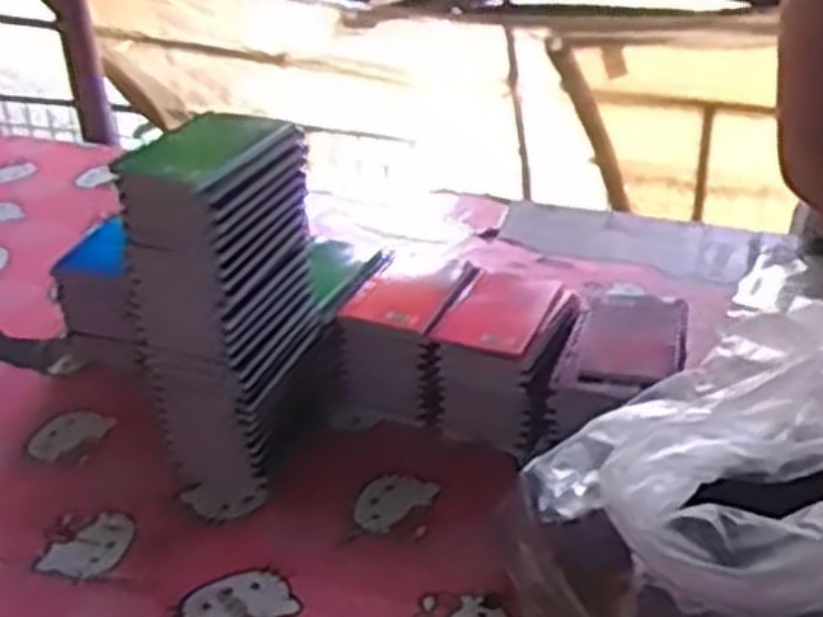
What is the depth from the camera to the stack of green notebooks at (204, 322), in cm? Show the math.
Edges: (206, 112), (233, 486)
Real size across the view ≈ 30.9 cm
Apparent size = sqrt((233 - 206)^2 + (486 - 112)^2) = 375 px
Focal length ≈ 1090 px
Distance from the camera = focal length * real size / apparent size = 1090 * 30.9 / 375 = 89.8 cm
